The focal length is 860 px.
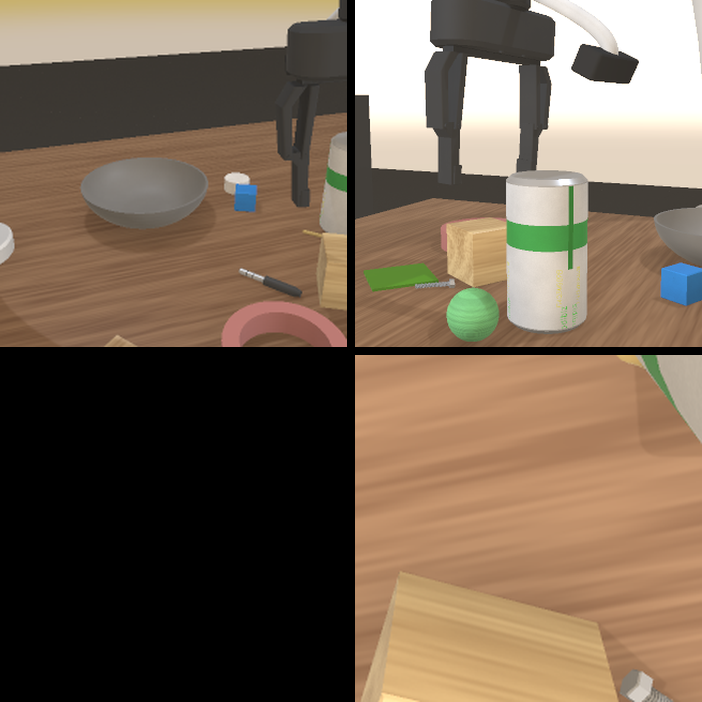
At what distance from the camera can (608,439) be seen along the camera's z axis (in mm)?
210

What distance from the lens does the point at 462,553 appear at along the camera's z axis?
220mm

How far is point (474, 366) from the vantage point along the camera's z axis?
20.0 cm

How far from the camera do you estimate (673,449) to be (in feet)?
0.695

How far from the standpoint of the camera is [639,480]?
21.5cm
